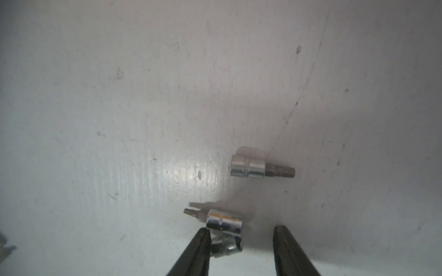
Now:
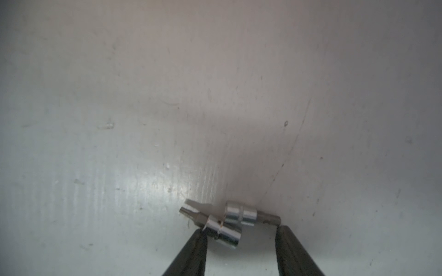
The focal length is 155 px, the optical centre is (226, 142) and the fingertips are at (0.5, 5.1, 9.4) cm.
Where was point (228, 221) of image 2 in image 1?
[234, 177]
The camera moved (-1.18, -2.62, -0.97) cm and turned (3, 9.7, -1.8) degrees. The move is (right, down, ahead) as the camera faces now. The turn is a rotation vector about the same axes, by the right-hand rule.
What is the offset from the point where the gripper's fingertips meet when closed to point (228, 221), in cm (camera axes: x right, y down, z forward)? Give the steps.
In image 1: (234, 177)
Lens distortion: small, but non-square pixels can throw off triangulation
Depth ≈ 9.3 cm
Right of the camera ≈ 0.1 cm
Down from the camera ≈ 4.4 cm
Offset = (right, down, depth) - fingertips = (0.1, 4.4, 9.3) - (0.5, 5.1, 9.4) = (-0.4, -0.7, -0.1) cm
Between the fingers? yes
